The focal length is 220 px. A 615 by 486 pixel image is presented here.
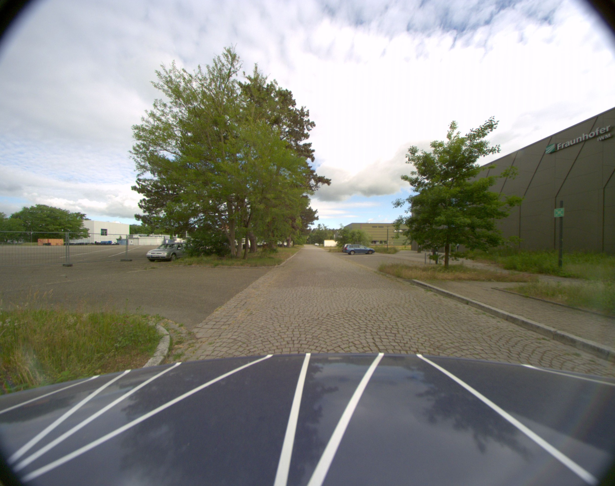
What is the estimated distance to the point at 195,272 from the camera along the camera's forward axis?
39.1ft

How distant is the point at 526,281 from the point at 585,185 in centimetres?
1353

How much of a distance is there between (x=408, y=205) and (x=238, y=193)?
949 cm

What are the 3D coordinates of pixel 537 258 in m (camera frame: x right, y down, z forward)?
(12.95, 0.72, 12.22)

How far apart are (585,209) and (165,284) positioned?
2586cm

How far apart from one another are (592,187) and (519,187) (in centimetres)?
517

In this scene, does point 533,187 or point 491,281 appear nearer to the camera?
point 491,281

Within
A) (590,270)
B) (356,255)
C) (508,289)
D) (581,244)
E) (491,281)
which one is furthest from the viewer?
(356,255)

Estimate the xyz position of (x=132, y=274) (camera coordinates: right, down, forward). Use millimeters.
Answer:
(-9074, 1510, 11123)

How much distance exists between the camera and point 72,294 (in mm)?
6797

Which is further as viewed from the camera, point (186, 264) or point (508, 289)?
point (186, 264)

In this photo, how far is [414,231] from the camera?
1152 cm

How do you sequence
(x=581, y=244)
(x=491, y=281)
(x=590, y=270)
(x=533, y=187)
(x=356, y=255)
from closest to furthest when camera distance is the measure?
(x=491, y=281) < (x=590, y=270) < (x=581, y=244) < (x=533, y=187) < (x=356, y=255)

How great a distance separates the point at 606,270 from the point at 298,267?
14.7 metres

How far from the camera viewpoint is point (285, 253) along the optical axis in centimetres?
2707

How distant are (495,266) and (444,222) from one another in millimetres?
9517

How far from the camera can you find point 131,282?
8.75 meters

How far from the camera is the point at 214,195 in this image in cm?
1262

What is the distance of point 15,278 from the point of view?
9.33 meters

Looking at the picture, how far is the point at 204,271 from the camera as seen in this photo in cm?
1235

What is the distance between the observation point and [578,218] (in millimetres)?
15411

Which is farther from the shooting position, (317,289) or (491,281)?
(491,281)

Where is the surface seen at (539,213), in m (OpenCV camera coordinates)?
(19.14, -2.66, 17.91)
